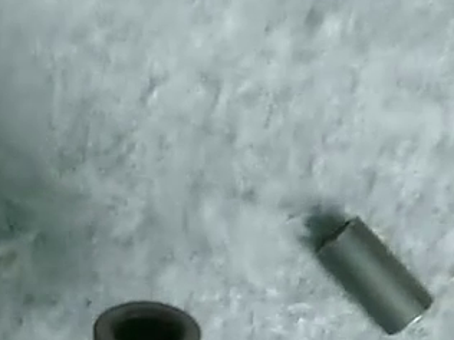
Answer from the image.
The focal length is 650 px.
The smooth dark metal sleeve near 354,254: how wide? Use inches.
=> approximately 0.7 inches
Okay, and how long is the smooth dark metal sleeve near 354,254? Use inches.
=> approximately 1.4 inches
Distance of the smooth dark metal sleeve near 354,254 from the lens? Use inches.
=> approximately 7.5 inches
